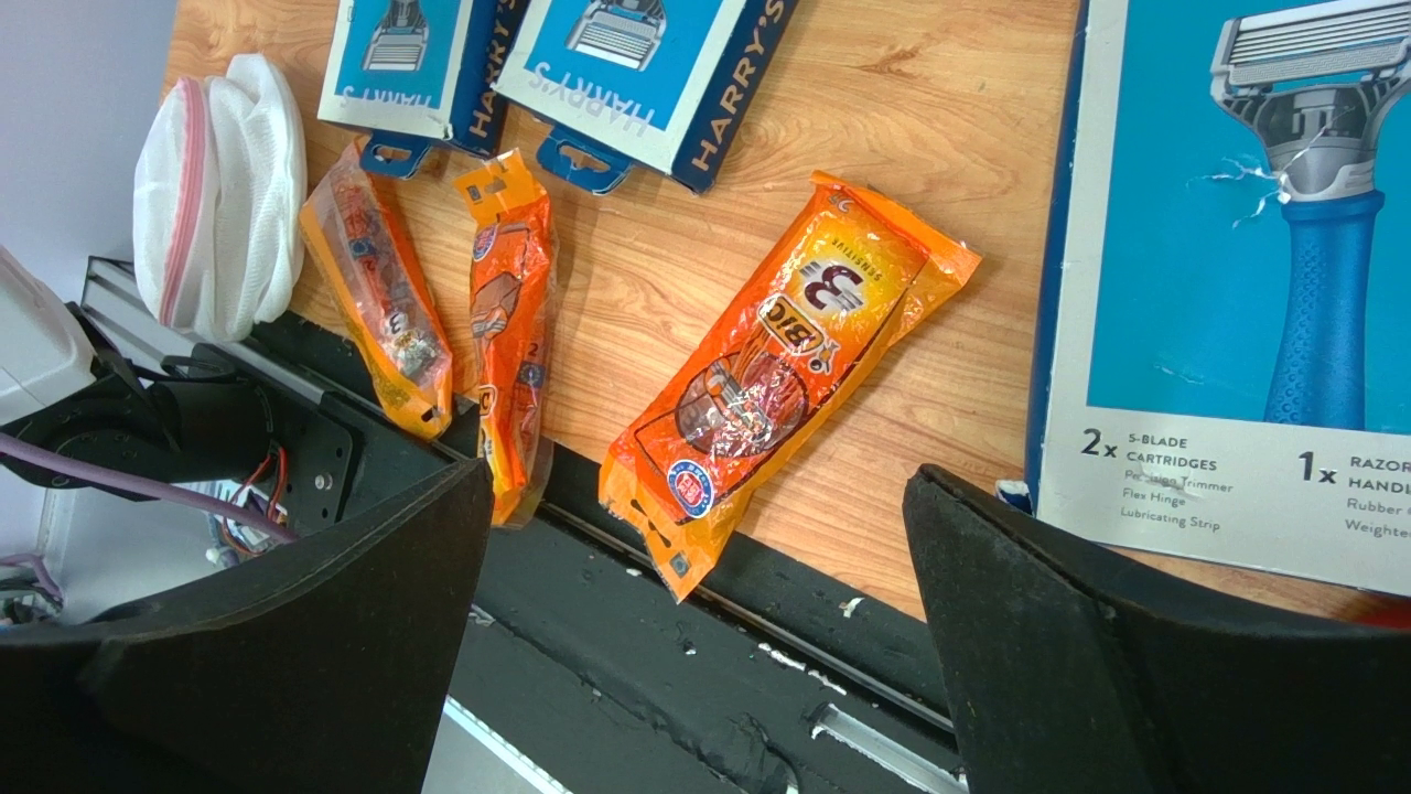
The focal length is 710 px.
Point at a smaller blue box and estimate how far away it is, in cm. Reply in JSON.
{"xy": [639, 70], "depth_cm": 30.2}
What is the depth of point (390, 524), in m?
0.11
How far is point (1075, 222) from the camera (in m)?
0.22
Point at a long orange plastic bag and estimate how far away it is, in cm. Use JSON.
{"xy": [864, 268], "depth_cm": 26.3}
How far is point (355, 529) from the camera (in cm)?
10.5
